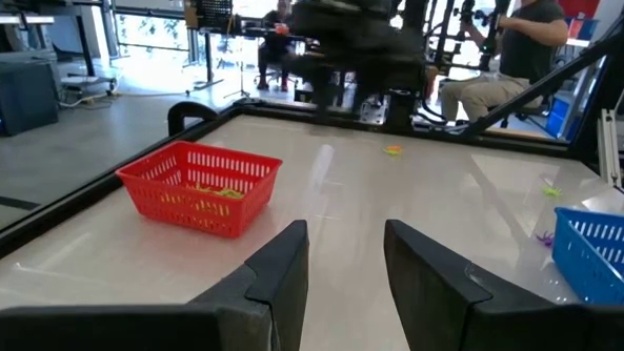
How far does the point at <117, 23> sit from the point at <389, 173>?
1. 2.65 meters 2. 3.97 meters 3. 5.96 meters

2

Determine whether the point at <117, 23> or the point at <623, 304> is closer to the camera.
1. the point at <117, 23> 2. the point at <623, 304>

2

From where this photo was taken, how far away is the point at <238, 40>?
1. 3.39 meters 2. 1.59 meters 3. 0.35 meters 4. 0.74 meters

1

